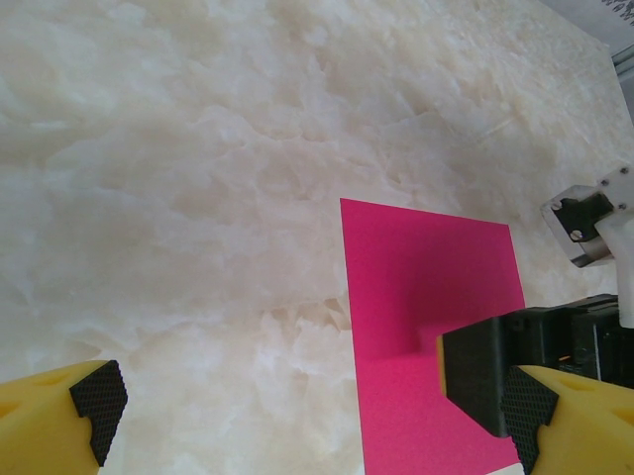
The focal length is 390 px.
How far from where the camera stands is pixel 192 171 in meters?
0.216

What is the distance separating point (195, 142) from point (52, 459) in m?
0.180

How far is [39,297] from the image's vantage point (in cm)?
16.5

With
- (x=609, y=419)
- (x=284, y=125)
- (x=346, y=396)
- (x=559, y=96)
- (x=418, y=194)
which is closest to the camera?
(x=609, y=419)

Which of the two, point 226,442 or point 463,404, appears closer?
point 226,442

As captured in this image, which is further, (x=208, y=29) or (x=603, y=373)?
(x=208, y=29)

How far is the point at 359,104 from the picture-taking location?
0.299 meters

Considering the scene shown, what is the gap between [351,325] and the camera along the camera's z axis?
0.795 feet

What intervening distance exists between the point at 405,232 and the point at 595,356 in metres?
0.143

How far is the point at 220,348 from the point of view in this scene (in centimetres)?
19.8

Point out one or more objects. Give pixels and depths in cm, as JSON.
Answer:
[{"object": "paper", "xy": [415, 288], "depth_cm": 27.9}]

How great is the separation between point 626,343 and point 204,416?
0.200m

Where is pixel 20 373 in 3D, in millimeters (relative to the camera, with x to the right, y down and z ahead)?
(-117, 54, 156)

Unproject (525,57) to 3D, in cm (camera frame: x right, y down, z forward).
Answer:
(26.5, -22.6, 47.5)

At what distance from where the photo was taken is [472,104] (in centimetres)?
38.3

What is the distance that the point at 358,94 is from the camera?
30.1cm

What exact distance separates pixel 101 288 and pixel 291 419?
11.7 centimetres

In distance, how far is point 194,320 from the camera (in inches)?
7.70
